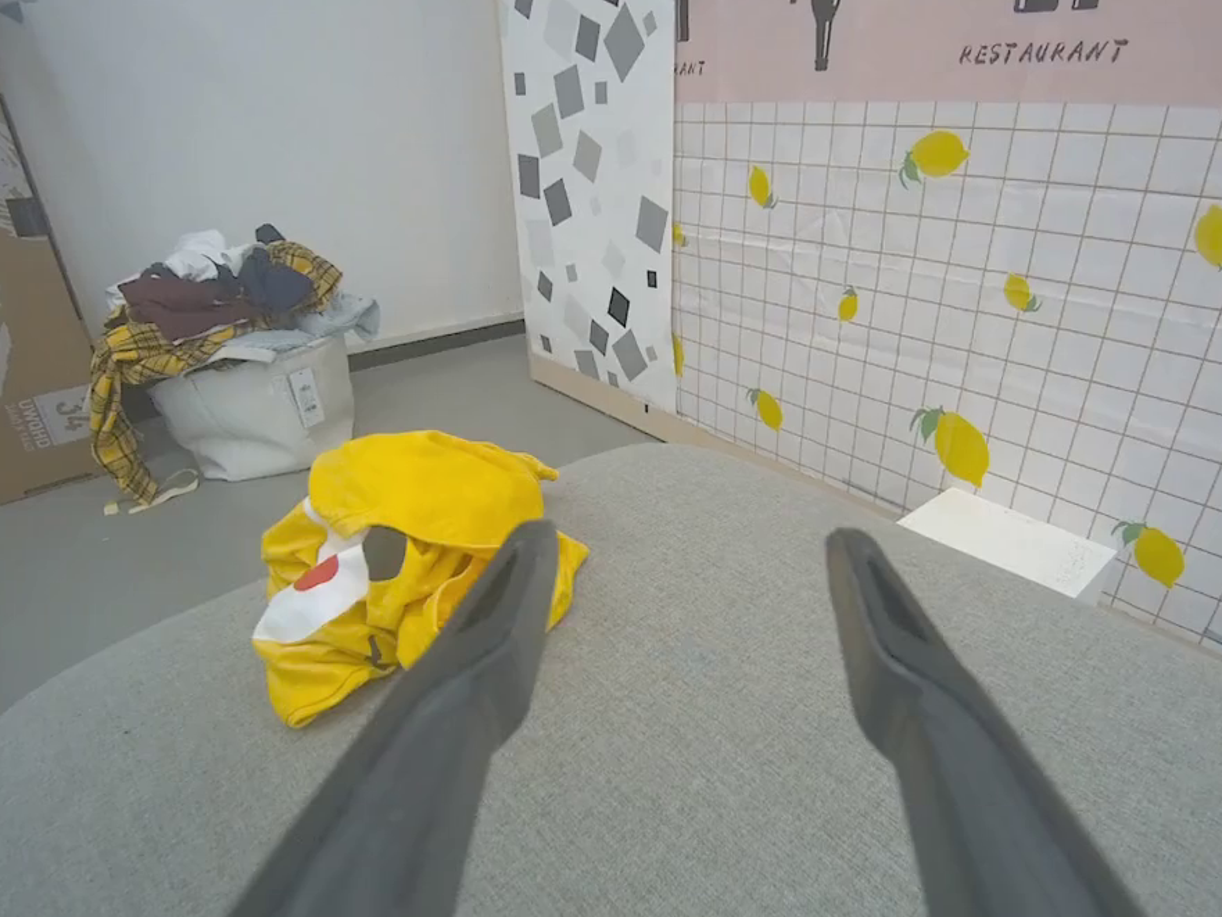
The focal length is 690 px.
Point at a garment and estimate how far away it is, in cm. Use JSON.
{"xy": [379, 550], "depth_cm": 31.4}
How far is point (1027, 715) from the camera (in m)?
0.302
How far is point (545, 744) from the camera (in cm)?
29.4
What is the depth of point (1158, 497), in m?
0.768
